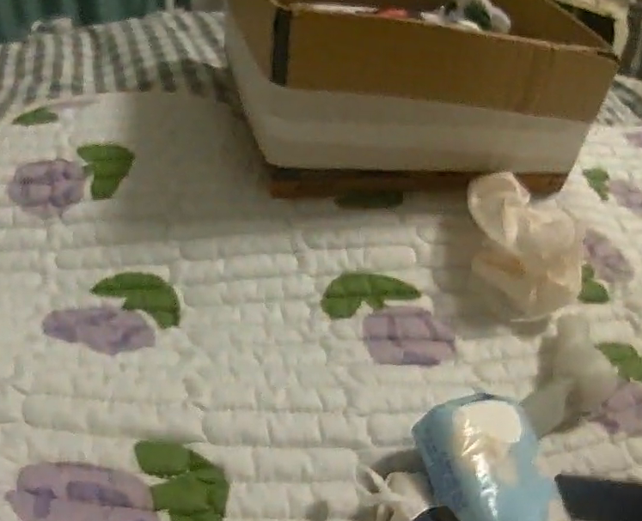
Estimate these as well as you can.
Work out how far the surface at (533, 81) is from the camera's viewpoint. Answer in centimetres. about 27 cm
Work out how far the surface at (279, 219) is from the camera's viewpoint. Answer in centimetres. about 28 cm
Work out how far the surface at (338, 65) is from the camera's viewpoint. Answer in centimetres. about 24 cm
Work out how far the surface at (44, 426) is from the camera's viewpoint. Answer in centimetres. about 16 cm
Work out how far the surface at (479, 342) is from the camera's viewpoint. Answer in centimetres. about 25 cm
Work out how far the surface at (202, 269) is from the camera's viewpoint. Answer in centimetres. about 25 cm
